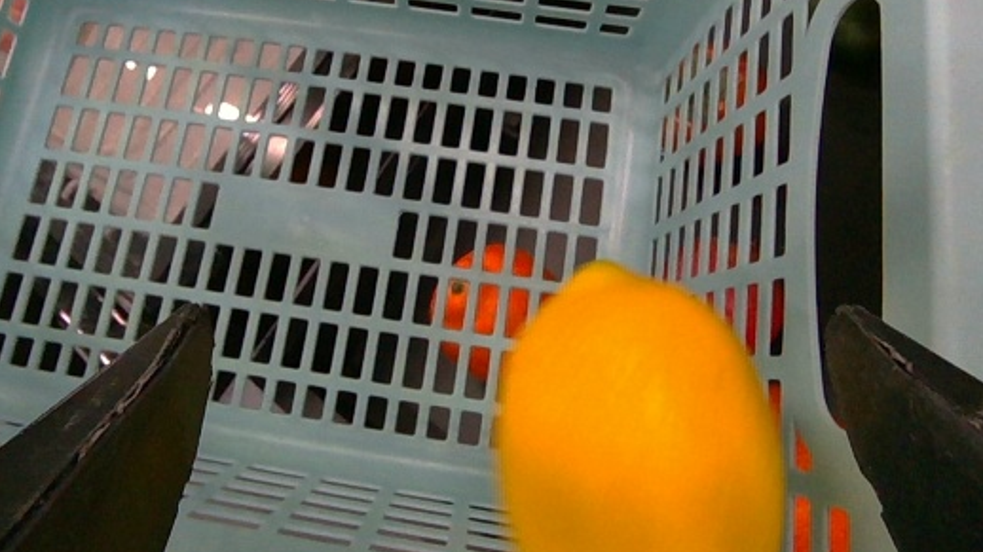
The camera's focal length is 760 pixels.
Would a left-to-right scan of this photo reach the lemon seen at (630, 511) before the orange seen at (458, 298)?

No

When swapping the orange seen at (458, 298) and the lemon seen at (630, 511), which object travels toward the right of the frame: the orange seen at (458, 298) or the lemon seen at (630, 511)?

The orange

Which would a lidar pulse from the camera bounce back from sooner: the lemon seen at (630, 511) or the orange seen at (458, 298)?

The lemon

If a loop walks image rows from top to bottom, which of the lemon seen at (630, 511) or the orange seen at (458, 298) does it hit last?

The lemon

